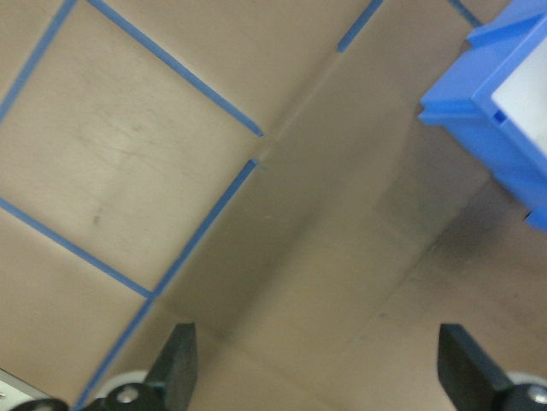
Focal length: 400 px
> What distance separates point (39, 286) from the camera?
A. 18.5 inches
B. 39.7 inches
A.
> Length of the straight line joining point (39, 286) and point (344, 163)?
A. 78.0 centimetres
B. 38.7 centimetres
B.
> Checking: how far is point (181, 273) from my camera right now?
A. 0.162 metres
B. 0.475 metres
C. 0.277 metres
B.
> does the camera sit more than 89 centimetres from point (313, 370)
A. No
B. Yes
A.
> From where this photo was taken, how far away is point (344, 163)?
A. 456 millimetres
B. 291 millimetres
A.
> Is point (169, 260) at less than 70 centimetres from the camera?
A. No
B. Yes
B.
